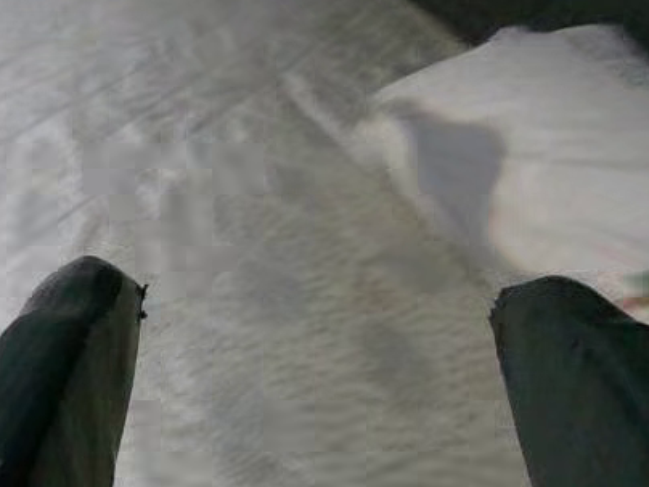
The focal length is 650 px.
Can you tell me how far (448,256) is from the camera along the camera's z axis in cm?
71.2

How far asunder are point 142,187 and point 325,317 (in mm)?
292

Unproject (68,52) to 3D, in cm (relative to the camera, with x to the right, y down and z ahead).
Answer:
(-41.9, -31.3, 104.7)

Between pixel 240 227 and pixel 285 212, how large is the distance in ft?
0.191

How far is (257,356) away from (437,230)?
0.258m

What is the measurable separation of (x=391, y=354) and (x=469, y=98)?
11.13 inches

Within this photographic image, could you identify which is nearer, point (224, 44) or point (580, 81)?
point (580, 81)

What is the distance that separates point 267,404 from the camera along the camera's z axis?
0.532 metres

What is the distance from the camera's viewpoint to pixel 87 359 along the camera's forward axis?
7.3cm

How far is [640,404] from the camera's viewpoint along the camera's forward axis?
70mm

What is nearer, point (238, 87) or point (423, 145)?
point (423, 145)

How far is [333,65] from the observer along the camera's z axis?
41.62 inches

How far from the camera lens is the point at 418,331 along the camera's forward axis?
617 mm

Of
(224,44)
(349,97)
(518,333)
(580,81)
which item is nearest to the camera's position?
(518,333)

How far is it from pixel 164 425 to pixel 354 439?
0.150 m

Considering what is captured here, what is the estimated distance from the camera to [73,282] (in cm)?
8.4

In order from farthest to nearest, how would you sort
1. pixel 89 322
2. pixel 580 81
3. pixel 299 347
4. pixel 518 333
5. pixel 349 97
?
1. pixel 349 97
2. pixel 580 81
3. pixel 299 347
4. pixel 518 333
5. pixel 89 322

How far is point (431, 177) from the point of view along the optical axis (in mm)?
701

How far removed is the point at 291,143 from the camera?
865 mm

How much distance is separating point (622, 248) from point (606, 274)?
0.023 meters

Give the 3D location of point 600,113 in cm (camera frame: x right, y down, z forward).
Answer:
(24.5, -11.6, 61.3)

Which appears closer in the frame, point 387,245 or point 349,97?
point 387,245

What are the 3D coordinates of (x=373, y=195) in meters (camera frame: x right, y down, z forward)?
(0.057, -0.056, 0.787)
